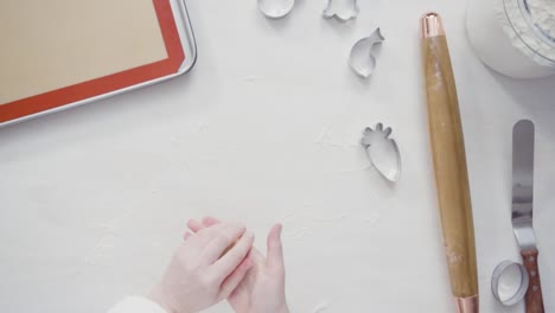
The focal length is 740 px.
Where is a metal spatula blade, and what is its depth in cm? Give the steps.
Position in the image: (523, 184)
Opposite edges: (523, 120), (523, 248)
Size in the image = 248 − 120 = 128 px
Physical size ≈ 17.7 cm
Distance from the camera = focal length × physical size ÷ size in the image = 740 × 17.7 ÷ 128 = 102.3 cm
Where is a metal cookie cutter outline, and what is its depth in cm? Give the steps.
Position in the image: (386, 136)
Opposite edges: (370, 127), (396, 181)
Size in the image = √((396 − 370)² + (181 − 127)²) = 60 px
Physical size ≈ 8.4 cm
Distance from the camera = focal length × physical size ÷ size in the image = 740 × 8.4 ÷ 60 = 103.6 cm
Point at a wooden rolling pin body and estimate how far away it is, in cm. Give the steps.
Position in the image: (451, 171)
Opposite edges: (441, 26), (467, 311)
Size in the image = √((467 − 441)² + (311 − 26)²) = 286 px
Physical size ≈ 38.4 cm
Distance from the camera = focal length × physical size ÷ size in the image = 740 × 38.4 ÷ 286 = 99.4 cm
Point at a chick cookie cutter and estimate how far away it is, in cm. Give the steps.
Position in the image: (365, 53)
Opposite edges: (357, 75), (377, 27)
Size in the image = √((377 − 357)² + (75 − 27)²) = 52 px
Physical size ≈ 7.2 cm
Distance from the camera = focal length × physical size ÷ size in the image = 740 × 7.2 ÷ 52 = 102.5 cm
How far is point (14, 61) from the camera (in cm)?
103.7
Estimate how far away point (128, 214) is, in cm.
105.9
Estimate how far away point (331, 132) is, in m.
1.036
